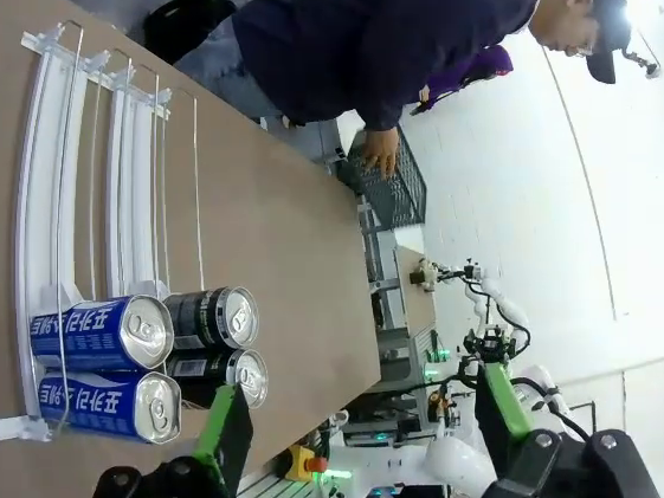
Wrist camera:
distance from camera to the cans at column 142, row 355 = 26 cm.
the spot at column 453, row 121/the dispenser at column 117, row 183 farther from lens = The spot at column 453, row 121.
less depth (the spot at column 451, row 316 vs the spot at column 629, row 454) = The spot at column 629, row 454.
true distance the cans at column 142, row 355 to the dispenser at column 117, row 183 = 25 cm.
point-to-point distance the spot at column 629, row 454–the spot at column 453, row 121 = 603 cm.
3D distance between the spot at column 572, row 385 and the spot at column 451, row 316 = 195 cm.
